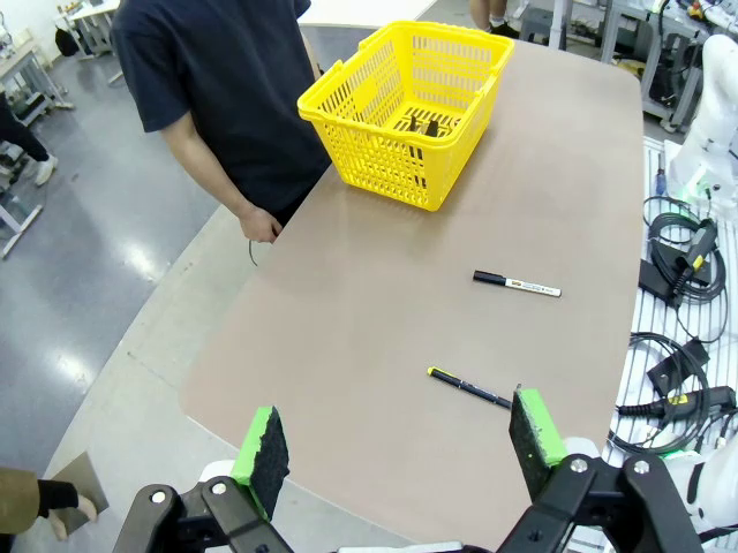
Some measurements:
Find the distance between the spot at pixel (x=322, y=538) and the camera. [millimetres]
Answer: 1143 mm
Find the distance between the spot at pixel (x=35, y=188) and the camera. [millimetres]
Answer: 2516 mm
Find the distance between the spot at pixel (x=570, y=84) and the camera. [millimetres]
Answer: 860 mm
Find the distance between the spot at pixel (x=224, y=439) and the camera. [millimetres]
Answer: 536 mm
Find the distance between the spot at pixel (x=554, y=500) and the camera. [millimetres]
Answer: 77 mm
